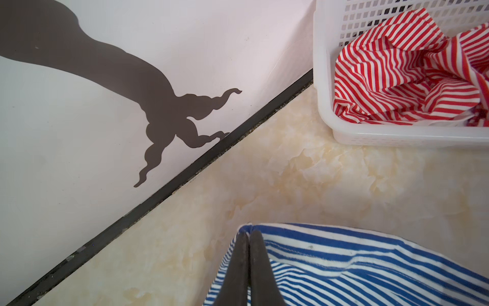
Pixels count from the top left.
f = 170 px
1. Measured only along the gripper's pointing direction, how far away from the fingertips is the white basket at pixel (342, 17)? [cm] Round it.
About 31 centimeters
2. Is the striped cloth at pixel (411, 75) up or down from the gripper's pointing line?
Up
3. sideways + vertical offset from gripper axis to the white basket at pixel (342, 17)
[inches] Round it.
Right: 7 inches, up: 6 inches
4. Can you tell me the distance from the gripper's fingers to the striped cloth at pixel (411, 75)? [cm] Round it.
About 37 centimeters
